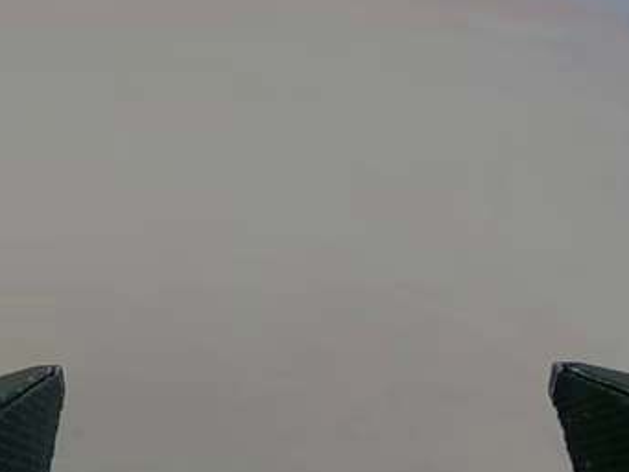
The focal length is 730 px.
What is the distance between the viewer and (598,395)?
9.5cm

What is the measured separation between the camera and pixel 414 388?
19.2 centimetres

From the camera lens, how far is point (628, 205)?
317 mm

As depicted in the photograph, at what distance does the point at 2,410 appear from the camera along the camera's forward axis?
77 mm
